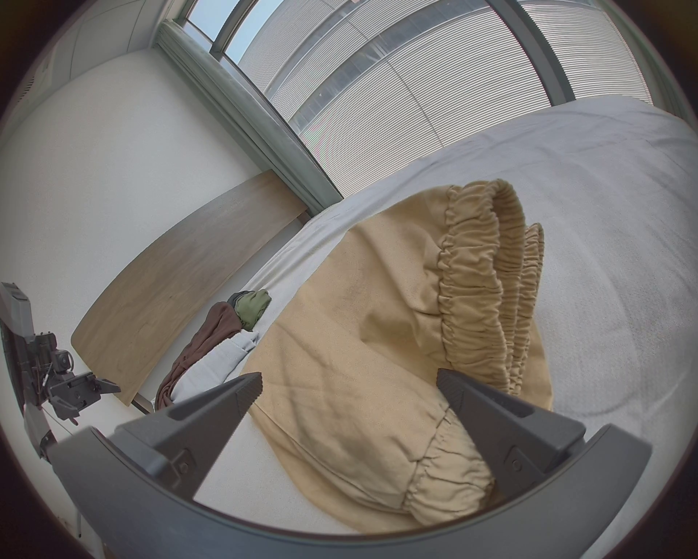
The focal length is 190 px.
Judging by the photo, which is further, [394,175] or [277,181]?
[277,181]

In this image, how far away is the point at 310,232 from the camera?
86.8 centimetres

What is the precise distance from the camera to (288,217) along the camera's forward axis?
45.60 inches

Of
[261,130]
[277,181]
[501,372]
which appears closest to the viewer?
[501,372]

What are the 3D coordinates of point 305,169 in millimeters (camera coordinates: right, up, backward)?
(-266, 676, -1051)

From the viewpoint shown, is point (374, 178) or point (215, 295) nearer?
point (215, 295)

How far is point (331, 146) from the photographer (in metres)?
1.01

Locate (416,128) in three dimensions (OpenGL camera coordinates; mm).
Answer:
(347, 762, -765)

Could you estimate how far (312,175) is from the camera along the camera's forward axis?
1075mm

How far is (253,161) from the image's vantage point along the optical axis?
1128mm

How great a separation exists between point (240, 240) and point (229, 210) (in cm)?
18.6

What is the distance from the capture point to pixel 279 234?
1.12 meters

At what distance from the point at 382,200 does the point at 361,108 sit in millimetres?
764

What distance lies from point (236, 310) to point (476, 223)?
484 mm

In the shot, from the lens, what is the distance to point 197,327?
0.71 m

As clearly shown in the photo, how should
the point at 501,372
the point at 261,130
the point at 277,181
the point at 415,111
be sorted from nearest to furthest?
the point at 501,372
the point at 415,111
the point at 261,130
the point at 277,181

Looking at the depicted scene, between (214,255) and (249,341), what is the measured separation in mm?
745

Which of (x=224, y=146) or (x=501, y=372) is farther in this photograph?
(x=224, y=146)

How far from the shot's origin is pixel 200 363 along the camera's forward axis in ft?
0.97

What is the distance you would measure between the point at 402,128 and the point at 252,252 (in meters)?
1.04

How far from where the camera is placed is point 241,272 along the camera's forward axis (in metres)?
0.92

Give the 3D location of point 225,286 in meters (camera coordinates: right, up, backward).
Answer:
(-0.612, -0.037, -0.841)

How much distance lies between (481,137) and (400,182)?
33.7 cm
